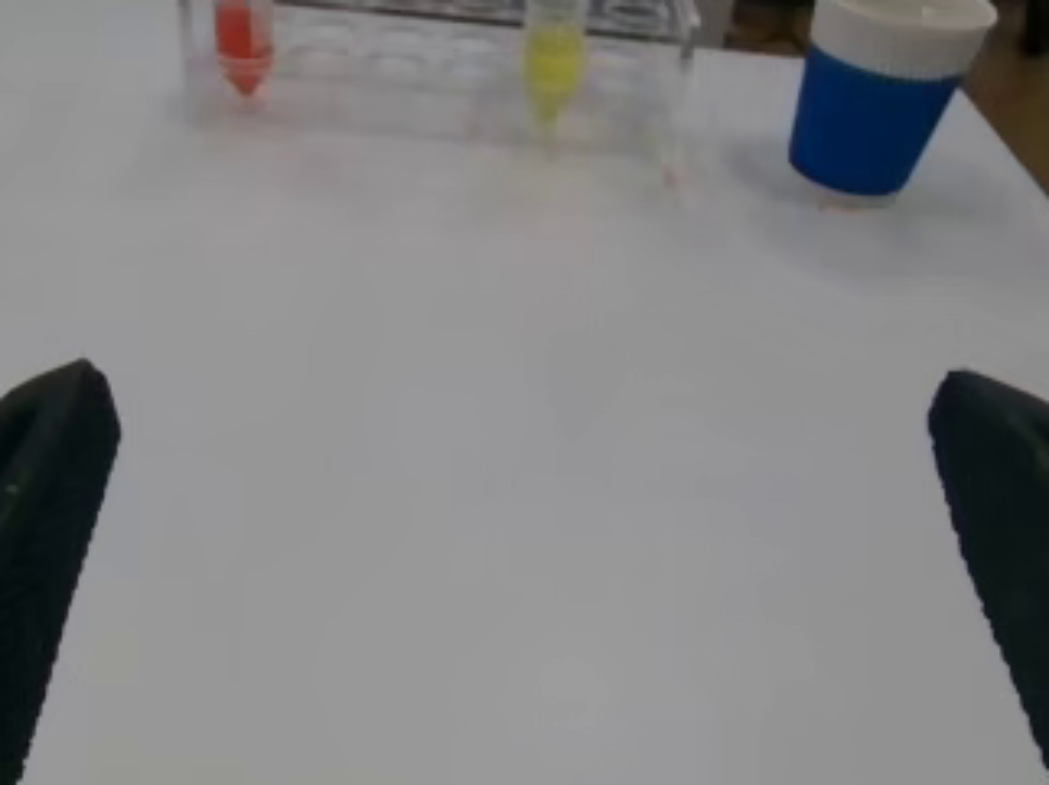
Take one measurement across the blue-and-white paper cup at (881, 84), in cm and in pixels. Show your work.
Actual span ≈ 6.3 cm
Opposite edges: (806, 71), (950, 97)
Span in the image = √((950 - 806)² + (97 - 71)²) = 146 px
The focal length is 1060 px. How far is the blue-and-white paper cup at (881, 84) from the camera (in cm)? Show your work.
Depth = focal length · actual span / span in the image = 1060 · 6.3 / 146 = 45.7 cm
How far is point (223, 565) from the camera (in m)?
0.312
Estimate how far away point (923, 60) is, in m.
0.449
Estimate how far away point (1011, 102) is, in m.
2.523
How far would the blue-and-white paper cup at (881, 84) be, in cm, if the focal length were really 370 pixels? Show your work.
Depth = focal length · actual span / span in the image = 370 · 6.3 / 146 = 16.0 cm
